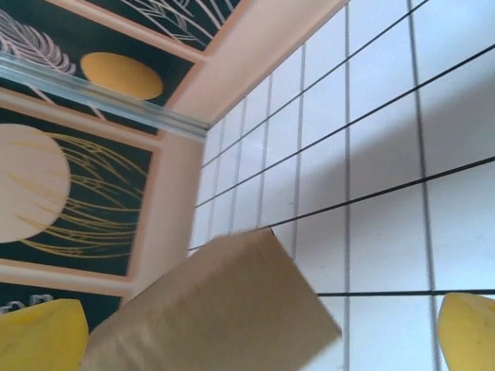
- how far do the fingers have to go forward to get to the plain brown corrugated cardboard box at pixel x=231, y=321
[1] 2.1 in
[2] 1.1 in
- 2
